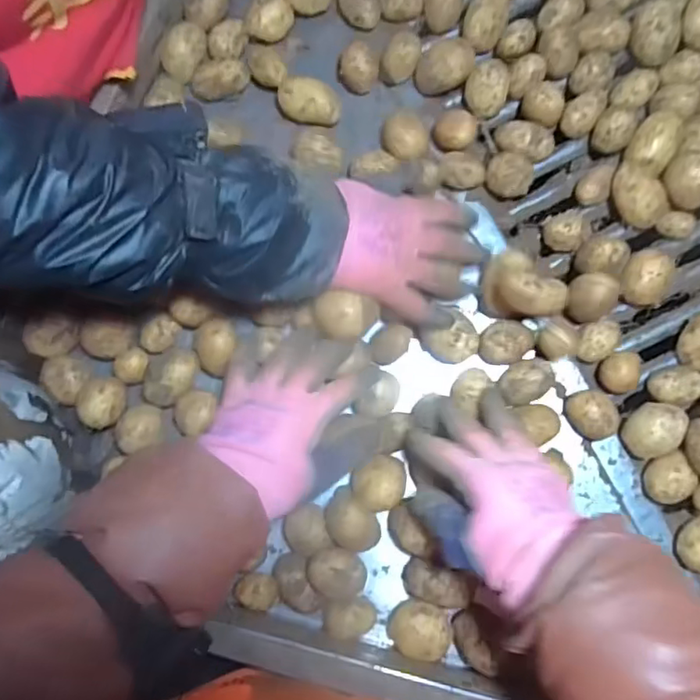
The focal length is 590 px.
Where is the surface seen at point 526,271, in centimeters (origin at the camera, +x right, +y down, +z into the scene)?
(14.0, -6.2, 46.4)

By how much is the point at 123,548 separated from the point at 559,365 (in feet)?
1.24

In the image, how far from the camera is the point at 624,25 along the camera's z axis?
52.6cm

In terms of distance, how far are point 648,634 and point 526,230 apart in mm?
349

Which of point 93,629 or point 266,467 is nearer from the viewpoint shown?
point 93,629

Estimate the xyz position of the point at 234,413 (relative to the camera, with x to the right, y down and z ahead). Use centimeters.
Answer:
(-8.6, 4.8, 43.8)

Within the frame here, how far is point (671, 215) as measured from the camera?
52.4 cm

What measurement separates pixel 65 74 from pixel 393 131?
27.8 centimetres

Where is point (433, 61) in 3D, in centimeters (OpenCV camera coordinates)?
(7.7, -26.5, 53.8)

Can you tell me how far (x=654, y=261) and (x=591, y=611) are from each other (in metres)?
0.29

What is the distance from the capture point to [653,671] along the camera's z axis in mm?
303

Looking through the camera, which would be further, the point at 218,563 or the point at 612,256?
the point at 612,256

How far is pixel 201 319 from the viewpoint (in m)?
0.52

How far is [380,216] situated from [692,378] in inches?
11.55

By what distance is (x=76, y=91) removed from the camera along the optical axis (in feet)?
1.62

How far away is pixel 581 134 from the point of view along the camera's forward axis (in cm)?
53.6

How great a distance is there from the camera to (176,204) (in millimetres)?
363

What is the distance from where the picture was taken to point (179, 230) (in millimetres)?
364

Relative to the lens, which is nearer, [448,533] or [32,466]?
[448,533]

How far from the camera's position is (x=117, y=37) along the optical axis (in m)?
0.51

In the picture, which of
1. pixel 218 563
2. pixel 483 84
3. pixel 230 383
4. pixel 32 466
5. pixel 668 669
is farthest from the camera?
pixel 32 466

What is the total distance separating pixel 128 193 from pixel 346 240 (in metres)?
0.17

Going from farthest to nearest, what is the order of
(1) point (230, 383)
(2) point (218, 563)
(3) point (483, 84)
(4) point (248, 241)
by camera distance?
1. (3) point (483, 84)
2. (1) point (230, 383)
3. (4) point (248, 241)
4. (2) point (218, 563)
